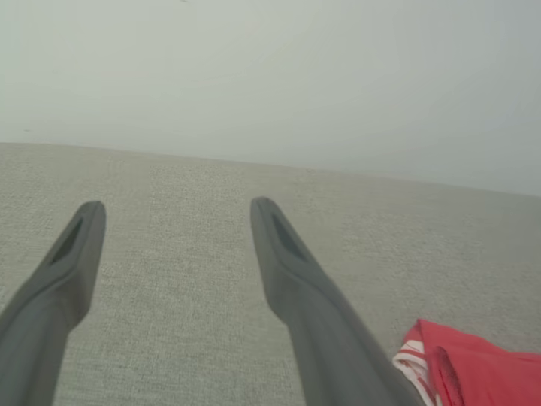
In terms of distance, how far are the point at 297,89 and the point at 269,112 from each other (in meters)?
0.056

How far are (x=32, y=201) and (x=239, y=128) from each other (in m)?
0.375

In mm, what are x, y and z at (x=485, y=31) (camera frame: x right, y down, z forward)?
(305, -246, 573)

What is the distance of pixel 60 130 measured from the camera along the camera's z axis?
593mm

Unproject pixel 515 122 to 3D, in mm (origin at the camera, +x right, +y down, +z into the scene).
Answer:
(386, -131, 656)

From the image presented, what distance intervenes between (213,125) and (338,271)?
0.389 metres

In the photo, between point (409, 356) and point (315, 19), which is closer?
point (409, 356)

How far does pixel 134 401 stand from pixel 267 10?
1.685 ft

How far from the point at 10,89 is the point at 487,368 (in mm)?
701

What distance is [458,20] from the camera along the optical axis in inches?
22.05

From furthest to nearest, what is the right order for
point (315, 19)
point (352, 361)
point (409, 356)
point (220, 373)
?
point (315, 19) → point (409, 356) → point (220, 373) → point (352, 361)

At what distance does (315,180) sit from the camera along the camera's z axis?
0.435 m

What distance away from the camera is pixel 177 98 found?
579 millimetres

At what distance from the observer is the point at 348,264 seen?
309 mm

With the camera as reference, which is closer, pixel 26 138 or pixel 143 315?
pixel 143 315

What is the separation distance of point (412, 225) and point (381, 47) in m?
0.317

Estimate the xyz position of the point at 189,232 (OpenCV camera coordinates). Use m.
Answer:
(-0.068, 0.025, 0.305)

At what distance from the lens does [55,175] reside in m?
0.351

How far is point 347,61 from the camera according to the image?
57.5 centimetres

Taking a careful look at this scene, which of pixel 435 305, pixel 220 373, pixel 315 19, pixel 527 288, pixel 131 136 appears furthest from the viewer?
pixel 131 136

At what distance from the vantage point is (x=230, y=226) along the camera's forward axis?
1.058 ft

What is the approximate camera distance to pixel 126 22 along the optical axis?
509 mm

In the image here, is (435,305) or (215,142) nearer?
(435,305)
